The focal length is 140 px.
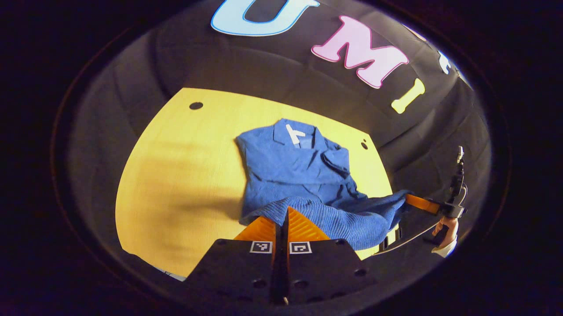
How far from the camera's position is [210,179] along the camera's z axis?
1.080 ft

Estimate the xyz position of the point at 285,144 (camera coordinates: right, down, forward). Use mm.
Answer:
(15, -67, 472)

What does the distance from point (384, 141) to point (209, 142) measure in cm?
112.2

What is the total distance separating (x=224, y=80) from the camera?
45.4 centimetres

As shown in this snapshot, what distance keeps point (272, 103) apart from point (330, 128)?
320 mm

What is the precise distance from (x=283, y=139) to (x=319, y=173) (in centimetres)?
18.0

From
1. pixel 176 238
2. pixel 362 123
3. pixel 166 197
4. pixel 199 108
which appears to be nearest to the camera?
pixel 176 238

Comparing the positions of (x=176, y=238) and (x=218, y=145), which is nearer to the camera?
(x=176, y=238)

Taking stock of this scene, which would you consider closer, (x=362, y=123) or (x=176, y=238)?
(x=176, y=238)

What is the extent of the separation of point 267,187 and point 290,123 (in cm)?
32.0

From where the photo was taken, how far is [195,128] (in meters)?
0.400

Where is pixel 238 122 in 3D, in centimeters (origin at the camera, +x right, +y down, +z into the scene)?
(-15.6, -16.5, 47.9)

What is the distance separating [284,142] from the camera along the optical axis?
47.7 cm

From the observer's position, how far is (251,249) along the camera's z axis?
67mm

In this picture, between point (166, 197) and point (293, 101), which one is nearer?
point (166, 197)

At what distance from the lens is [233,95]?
0.562m

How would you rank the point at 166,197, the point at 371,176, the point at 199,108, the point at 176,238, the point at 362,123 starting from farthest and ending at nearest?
1. the point at 362,123
2. the point at 371,176
3. the point at 199,108
4. the point at 166,197
5. the point at 176,238

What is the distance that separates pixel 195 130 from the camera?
0.397 metres

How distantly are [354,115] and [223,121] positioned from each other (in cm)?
65.2

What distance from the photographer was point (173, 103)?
0.422 meters

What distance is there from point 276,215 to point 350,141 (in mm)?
663

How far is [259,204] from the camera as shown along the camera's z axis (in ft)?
1.080

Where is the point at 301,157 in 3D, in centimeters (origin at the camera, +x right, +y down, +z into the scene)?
(6.4, -1.5, 45.2)
